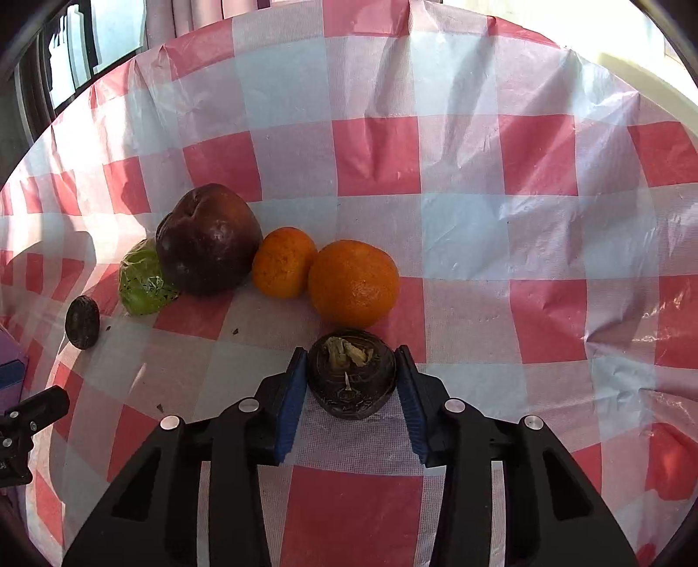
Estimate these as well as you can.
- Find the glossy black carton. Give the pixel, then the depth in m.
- Not in the image.
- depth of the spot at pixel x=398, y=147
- Approx. 0.149m.
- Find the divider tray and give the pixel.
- Not in frame.
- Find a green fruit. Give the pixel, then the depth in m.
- x=142, y=284, 0.137m
